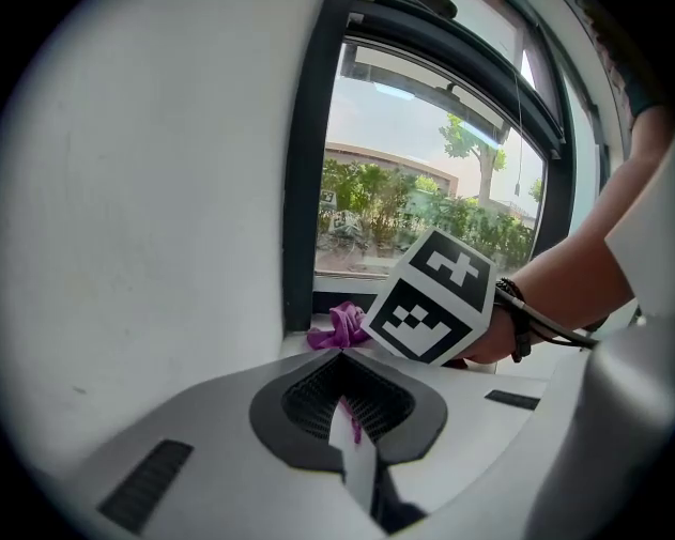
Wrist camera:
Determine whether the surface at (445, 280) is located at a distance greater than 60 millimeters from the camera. yes
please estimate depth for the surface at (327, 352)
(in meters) It's about 0.10 meters away.
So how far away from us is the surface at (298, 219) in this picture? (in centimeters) 19 centimeters or so.
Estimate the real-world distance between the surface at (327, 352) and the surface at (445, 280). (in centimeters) 8 centimeters or so.
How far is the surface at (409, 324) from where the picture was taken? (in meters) The camera is 0.09 meters from the surface at (409, 324).
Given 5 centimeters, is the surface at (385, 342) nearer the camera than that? no
